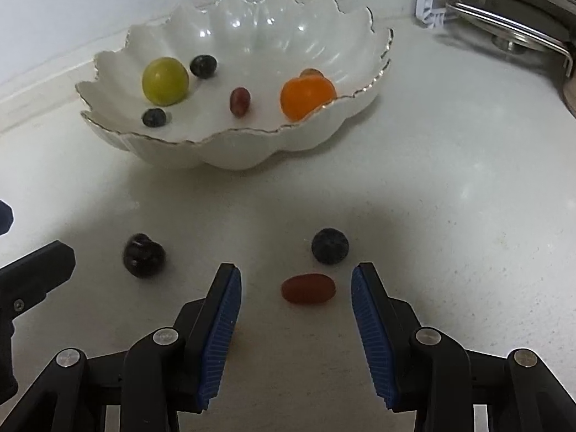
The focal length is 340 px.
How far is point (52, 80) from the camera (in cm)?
34.7
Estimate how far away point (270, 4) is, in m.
0.370
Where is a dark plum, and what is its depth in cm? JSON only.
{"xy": [143, 254], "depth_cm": 18.8}
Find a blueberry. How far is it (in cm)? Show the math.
Pixel: (330, 244)
Opposite edges: (316, 233), (343, 260)
Apparent size = sqrt((343 - 316)^2 + (260 - 233)^2) = 38 px
Physical size ≈ 2.3 cm
Depth = focal length * physical size / apparent size = 340 * 2.3 / 38 = 20.6 cm
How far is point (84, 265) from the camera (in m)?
0.207
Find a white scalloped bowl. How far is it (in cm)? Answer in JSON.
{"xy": [236, 149], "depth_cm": 19.9}
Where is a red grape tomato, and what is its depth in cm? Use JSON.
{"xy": [308, 290], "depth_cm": 17.9}
